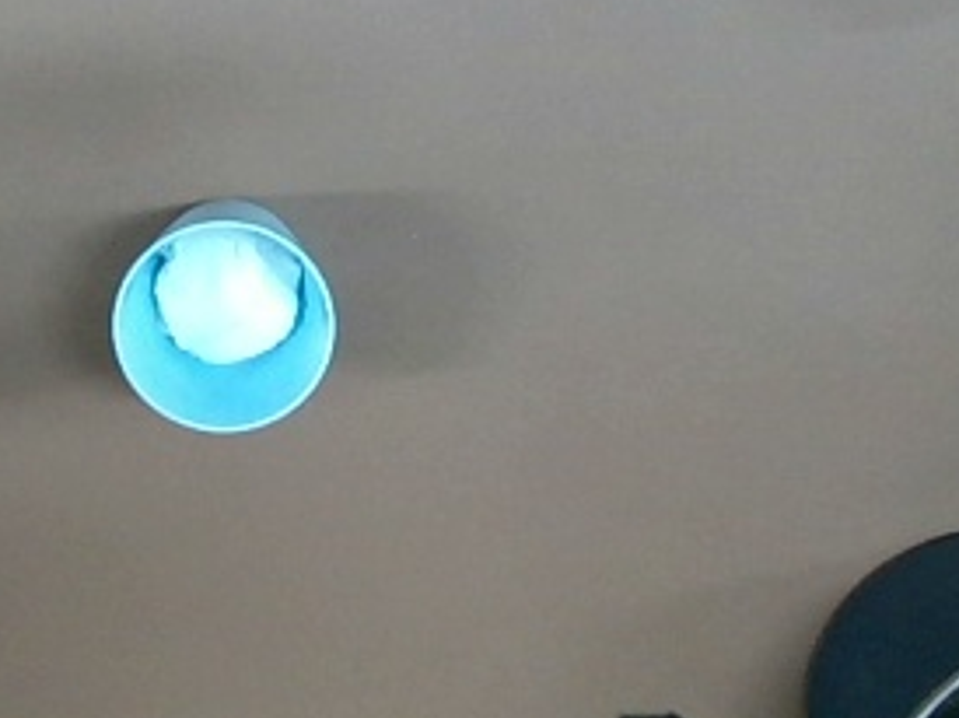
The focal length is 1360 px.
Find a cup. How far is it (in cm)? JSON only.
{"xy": [215, 397], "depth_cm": 50.0}
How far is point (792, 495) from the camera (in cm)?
57.8
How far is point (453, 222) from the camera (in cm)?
54.4
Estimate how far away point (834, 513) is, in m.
0.581
